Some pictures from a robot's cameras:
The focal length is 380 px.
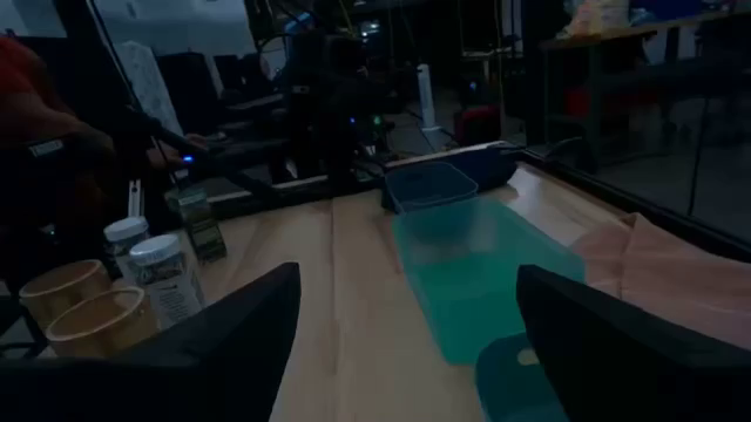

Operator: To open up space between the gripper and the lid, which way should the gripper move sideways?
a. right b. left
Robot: a
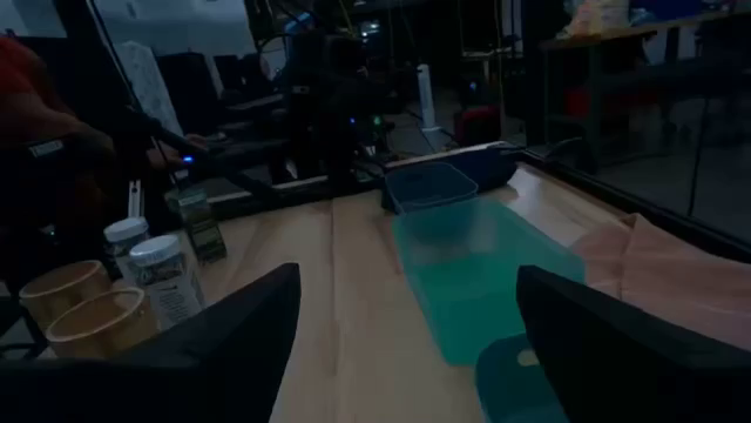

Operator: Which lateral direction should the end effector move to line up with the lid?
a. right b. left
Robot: b
